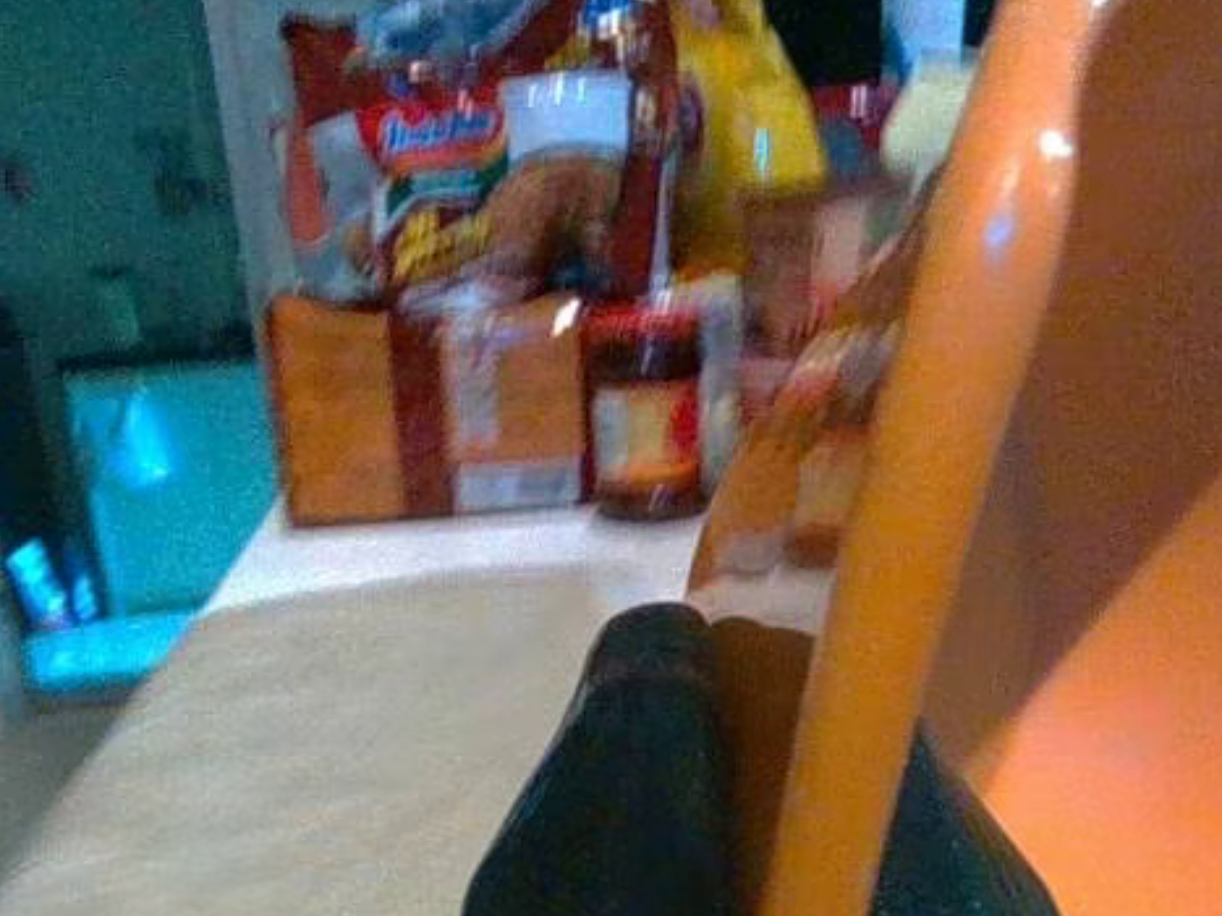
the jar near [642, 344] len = 10.8 centimetres.
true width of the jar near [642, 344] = 5.4 centimetres.
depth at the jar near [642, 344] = 52.0 centimetres.
